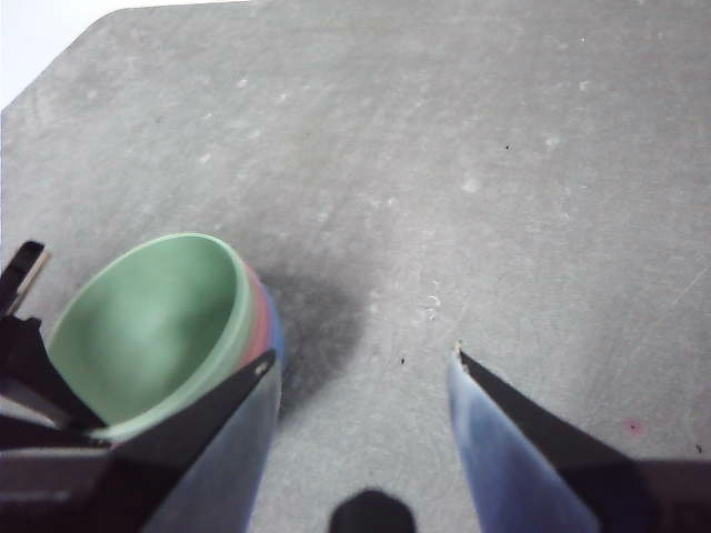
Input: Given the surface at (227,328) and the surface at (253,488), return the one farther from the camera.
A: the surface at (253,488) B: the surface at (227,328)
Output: B
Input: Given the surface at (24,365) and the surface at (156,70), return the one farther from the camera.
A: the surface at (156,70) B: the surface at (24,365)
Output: A
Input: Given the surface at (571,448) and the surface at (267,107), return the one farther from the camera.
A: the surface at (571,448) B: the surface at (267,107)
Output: B
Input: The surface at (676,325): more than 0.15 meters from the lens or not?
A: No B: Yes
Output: B
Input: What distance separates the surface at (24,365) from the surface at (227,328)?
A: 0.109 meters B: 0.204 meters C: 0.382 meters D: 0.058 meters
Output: A
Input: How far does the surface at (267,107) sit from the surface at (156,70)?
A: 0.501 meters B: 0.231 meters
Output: B
